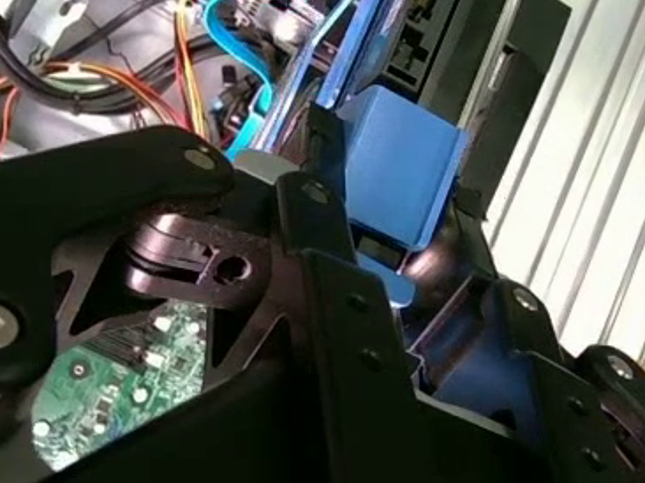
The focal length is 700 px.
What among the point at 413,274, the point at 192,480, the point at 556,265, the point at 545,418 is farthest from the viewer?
the point at 556,265

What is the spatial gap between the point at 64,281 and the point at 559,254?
1.612 feet

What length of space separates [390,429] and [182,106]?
1.130ft

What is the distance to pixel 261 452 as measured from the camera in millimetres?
74

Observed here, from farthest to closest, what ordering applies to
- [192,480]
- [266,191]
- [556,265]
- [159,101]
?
[556,265], [159,101], [266,191], [192,480]

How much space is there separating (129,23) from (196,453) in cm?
42.0

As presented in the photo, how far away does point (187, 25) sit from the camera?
0.381 metres

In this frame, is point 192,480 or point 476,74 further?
point 476,74

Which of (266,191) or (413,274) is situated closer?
(266,191)

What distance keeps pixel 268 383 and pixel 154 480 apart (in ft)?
0.068

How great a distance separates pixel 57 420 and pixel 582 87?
0.447 metres

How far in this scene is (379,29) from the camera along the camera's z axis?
0.167 metres

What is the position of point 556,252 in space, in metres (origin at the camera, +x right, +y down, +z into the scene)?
(0.179, 0.009, 0.531)

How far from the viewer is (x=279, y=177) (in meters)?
0.122

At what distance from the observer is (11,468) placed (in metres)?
0.067

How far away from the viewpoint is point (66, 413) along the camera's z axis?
1.339 feet

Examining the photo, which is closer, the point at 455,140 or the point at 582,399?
the point at 582,399

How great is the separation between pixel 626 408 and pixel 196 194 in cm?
7.6

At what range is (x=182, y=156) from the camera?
0.355 ft

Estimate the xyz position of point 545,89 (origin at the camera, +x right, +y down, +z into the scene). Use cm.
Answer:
(17.3, -11.9, 53.7)

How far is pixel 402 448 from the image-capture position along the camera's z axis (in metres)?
0.072

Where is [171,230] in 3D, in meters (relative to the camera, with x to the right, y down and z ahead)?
(-0.022, -0.002, 0.102)

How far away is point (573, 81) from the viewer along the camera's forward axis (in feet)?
1.786
